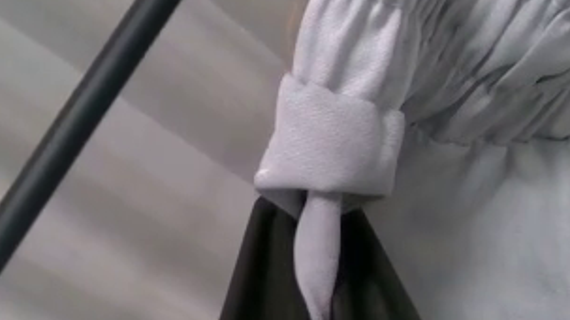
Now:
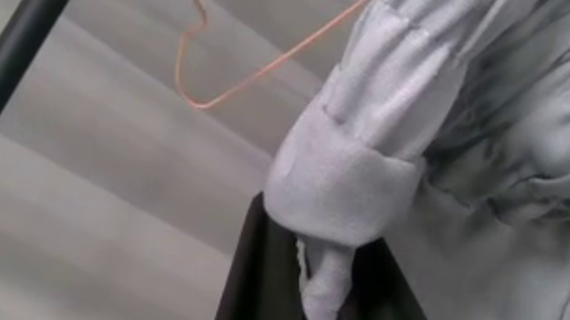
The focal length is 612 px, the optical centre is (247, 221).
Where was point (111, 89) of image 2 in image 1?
[213, 50]
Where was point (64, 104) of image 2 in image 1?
[166, 62]
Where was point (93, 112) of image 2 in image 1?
[193, 71]
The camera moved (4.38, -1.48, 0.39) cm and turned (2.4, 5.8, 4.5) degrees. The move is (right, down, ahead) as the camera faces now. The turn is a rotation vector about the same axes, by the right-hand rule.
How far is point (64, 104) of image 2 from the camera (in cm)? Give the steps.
In image 1: (166, 62)
Lens distortion: small
Without the rotation = (166, 62) rotated by (-2.4, -5.8, -4.5) degrees = (92, 96)
Parallax in x = 92 - 64 = 28 px
Pixels from centre = 92 - 247 = -155 px
Depth = (focal length × move right - pixels from centre × move ahead) / parallax = (612 × 4.38 - (-155) × 0.39) / 28 = (2680.56 - (-60.45)) / 28 = 2741.01 / 28 = 97.9 cm
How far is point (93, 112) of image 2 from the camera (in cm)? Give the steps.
In image 1: (193, 71)
Lens distortion: small
Without the rotation = (193, 71) rotated by (-2.4, -5.8, -4.5) degrees = (120, 103)
Parallax in x = 120 - 93 = 27 px
Pixels from centre = 120 - 247 = -127 px
Depth = (focal length × move right - pixels from centre × move ahead) / parallax = (612 × 4.38 - (-127) × 0.39) / 27 = (2680.56 - (-49.53)) / 27 = 2730.09 / 27 = 101.1 cm
